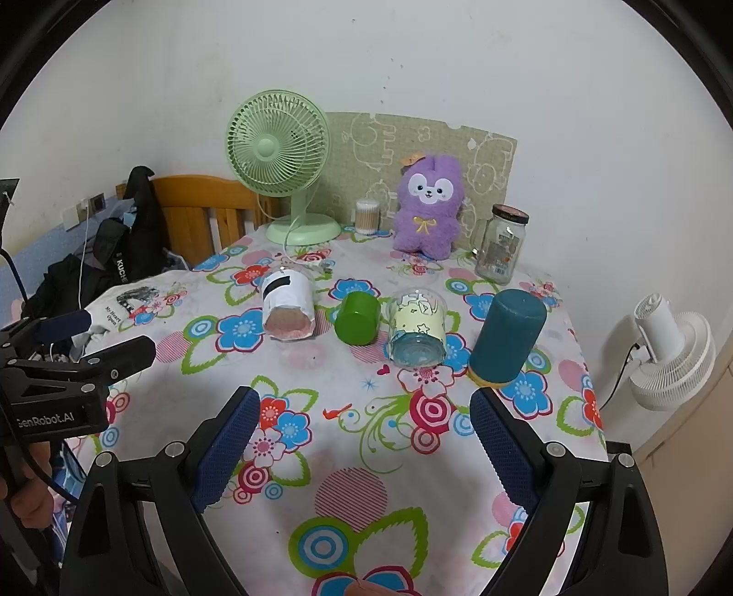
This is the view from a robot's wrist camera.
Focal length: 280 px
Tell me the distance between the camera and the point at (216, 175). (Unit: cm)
71.5

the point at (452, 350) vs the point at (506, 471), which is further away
point at (452, 350)

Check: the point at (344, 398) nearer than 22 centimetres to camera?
No.

